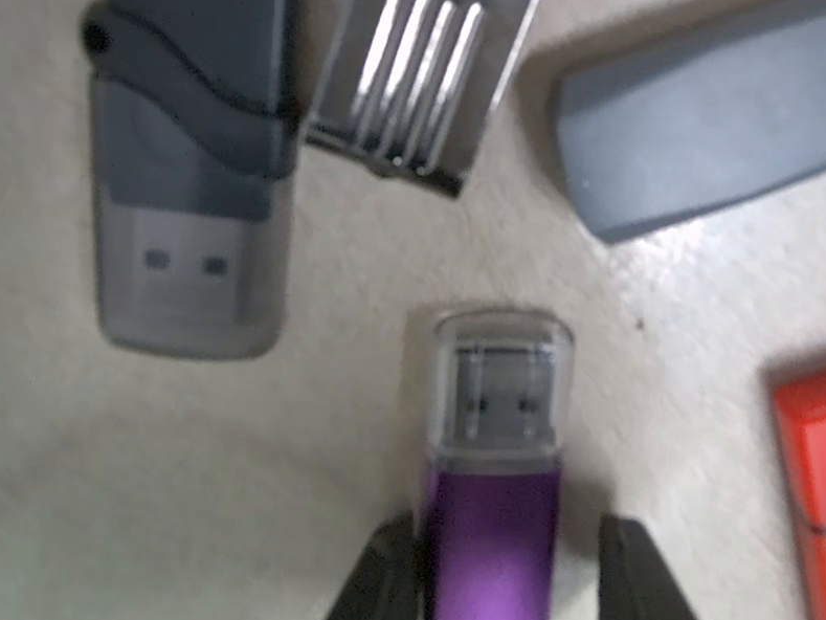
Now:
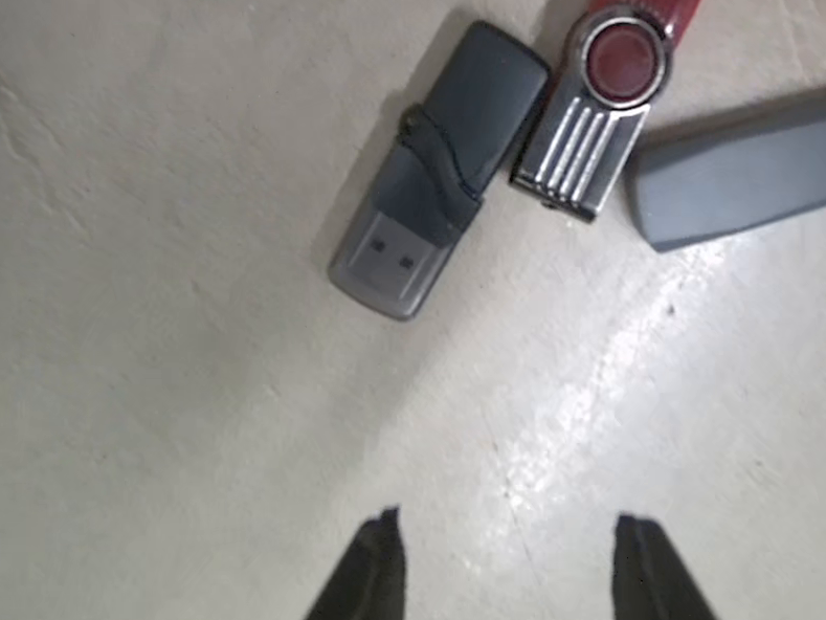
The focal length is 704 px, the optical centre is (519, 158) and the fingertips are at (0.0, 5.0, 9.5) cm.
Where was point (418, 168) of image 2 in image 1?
[151, 111]
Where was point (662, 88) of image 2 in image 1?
out of view
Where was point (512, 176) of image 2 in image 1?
[309, 130]
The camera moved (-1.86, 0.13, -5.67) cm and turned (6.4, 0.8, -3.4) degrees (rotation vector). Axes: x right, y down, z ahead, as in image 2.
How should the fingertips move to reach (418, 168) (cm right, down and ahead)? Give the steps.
In image 1: (151, 111)
Lens distortion: small
Corrected for the turn = (151, 111) rotated by (-6.4, -0.8, 3.4) degrees = (141, 167)
Shift in x = 141 − 418 = -277 px
Pixels from centre = 141 − 519 = -378 px
Depth = (focal length × move right − pixels from centre × move ahead) ÷ shift = (704 × (-1.86) − (-378) × (-5.67)) ÷ (-277) = (-1309.44 − 2143.26) ÷ (-277) = -3452.7 ÷ (-277) = 12.5 cm
Right of the camera = (x − centre x) × depth ÷ focal length = (418 − 519) × 12.5 ÷ 704 = -1.8 cm
Down from the camera = (y − centre y) × depth ÷ focal length = (168 − 158) × 12.5 ÷ 704 = 0.2 cm
Offset = (right, down, depth) − fingertips = (-1.8, 0.2, 12.5) − (0.0, 5.0, 9.5) = (-1.8, -4.8, 3.0) cm
Is that point where the fingertips would close? no
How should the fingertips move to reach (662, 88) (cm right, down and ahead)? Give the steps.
In image 1: out of view, so can't triangulate
Depth by eye ≈ 12.5 cm
Right of the camera = (x − centre x) × depth ÷ focal length = (662 − 519) × 12.5 ÷ 704 = 2.5 cm
Down from the camera = (y − centre y) × depth ÷ focal length = (88 − 158) × 12.5 ÷ 704 = -1.2 cm
Offset = (right, down, depth) − fingertips = (2.5, -1.2, 12.5) − (0.0, 5.0, 9.5) = (2.5, -6.2, 3.0) cm
Is that point where the fingertips would close? no
